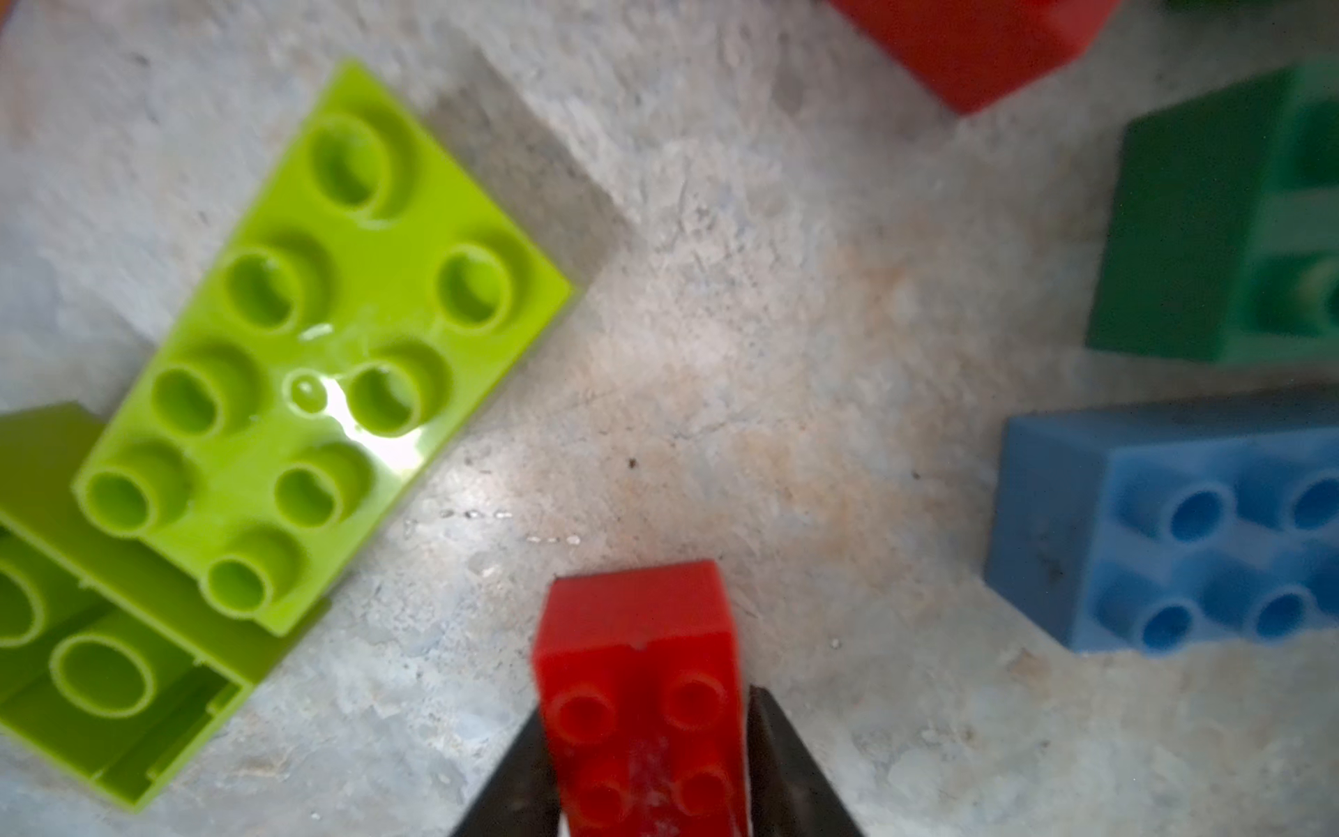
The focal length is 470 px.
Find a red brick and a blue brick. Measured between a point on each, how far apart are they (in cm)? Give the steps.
Red brick: at (633, 637), depth ≈ 7.1 cm
Blue brick: at (1174, 522), depth ≈ 6.8 cm
Difference in the image plane ≈ 8.0 cm
Depth difference = 7.1 − 6.8 = 0.3 cm
Straight-line distance = √(difference in the image plane² + depth difference²) = √(8.0² + 0.3²) = 8.0 cm
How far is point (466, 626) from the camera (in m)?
0.093
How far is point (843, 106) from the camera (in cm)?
7.2
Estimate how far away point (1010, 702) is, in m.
0.101
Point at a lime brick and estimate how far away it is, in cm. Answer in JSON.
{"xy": [318, 347], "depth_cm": 5.8}
